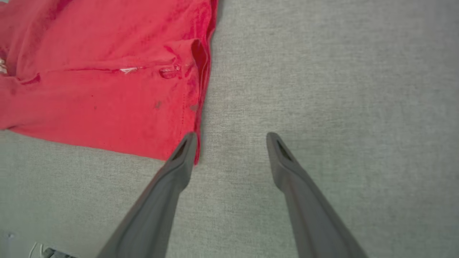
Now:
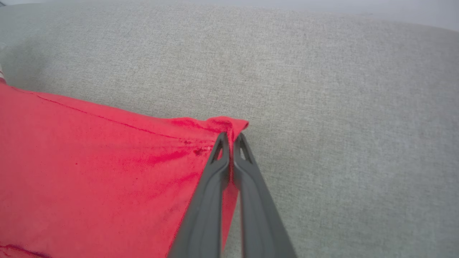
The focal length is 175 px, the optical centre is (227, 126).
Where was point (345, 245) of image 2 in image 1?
[335, 8]
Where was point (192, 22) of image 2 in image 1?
out of view
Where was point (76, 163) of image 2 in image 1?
[81, 40]
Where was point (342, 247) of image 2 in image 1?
[333, 10]
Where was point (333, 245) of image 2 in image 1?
[323, 12]
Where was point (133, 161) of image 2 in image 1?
[128, 15]
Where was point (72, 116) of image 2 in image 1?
[72, 11]
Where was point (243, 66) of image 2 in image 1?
out of view
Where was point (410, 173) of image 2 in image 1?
out of view
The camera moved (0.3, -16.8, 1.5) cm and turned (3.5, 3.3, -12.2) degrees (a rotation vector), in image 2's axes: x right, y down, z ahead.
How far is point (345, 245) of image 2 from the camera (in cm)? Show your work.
Same point in image 1: (335, 8)
Lens distortion: too large to triangulate
Depth by eye: about 13.8 cm
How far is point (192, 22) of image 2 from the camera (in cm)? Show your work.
Same point in image 1: out of view, so can't triangulate
Depth by eye: about 24.4 cm
